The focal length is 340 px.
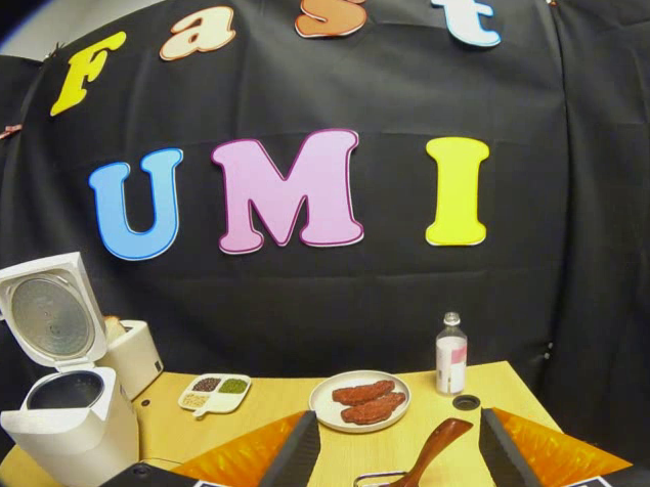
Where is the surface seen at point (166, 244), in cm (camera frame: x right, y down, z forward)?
(-41.9, -0.7, 79.2)

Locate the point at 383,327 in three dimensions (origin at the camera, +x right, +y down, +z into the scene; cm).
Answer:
(14.3, 24.3, 80.4)

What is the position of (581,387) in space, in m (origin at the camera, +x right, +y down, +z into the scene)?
(0.697, 0.457, 0.629)

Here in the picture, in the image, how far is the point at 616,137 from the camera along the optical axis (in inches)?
22.37

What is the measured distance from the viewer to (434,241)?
78.1cm

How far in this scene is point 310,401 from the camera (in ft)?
1.890

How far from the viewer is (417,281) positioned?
2.587 ft

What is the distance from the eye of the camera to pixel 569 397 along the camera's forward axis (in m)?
0.662

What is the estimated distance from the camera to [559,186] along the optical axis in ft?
2.440

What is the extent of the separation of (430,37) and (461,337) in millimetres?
910

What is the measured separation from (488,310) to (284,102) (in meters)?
0.818

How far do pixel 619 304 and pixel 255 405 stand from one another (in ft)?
2.983

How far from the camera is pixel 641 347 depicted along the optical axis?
0.470 m

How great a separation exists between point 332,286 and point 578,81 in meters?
1.014

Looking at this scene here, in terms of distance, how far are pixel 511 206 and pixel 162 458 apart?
3.381 feet

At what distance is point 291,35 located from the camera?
2.465ft

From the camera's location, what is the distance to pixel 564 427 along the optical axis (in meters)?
0.647

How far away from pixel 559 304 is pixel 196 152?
3.652 feet
